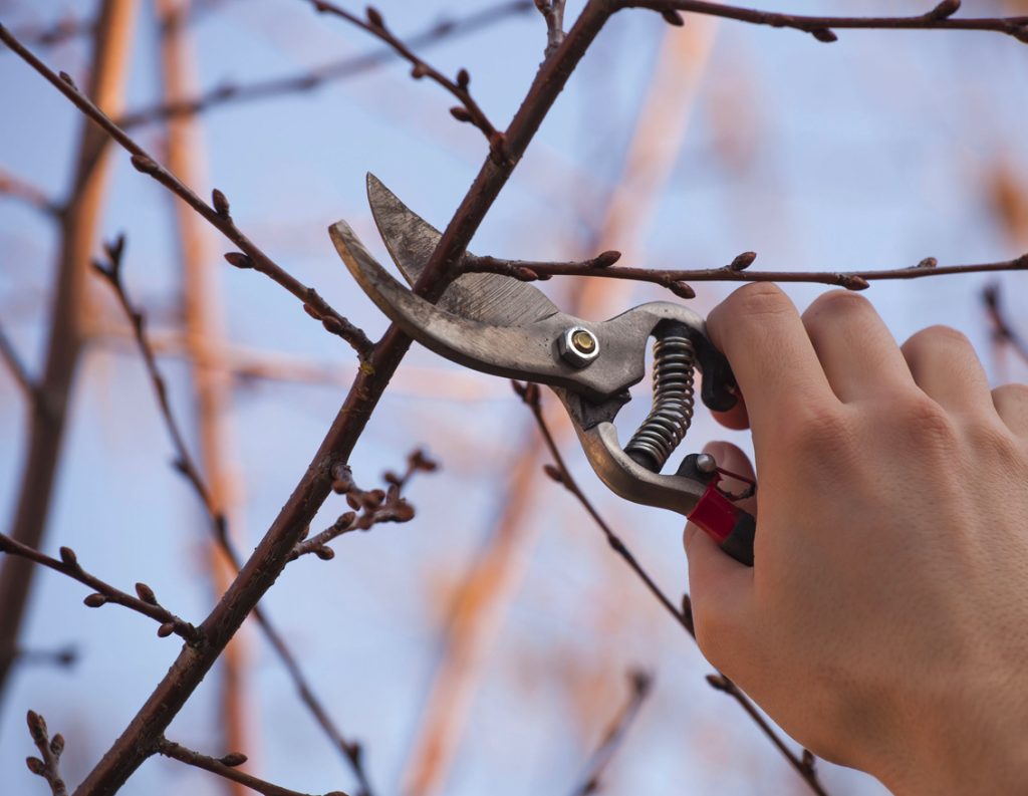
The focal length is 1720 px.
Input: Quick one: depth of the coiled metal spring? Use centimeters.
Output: 46.9 cm
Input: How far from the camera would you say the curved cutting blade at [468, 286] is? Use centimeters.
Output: 46.0 cm
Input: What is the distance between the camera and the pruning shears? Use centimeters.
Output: 46.8 cm
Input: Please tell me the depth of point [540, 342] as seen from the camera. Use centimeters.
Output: 46.7 cm
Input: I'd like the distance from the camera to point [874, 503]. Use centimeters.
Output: 41.6 cm
